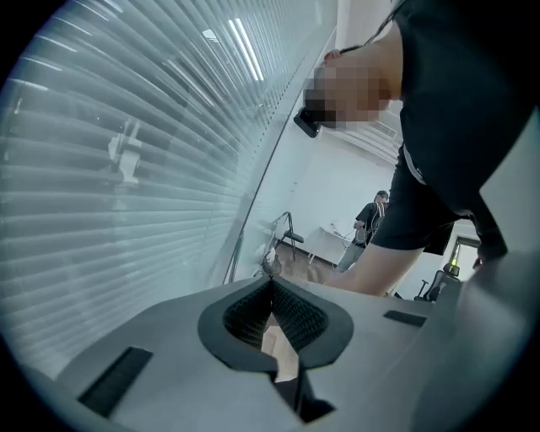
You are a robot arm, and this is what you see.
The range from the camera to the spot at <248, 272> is 1.104 m.
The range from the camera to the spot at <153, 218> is 0.169 m.
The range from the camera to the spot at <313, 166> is 2.375 m.
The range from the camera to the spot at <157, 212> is 0.172 m.
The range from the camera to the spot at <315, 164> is 2.367 m.
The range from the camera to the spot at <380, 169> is 2.143 m.
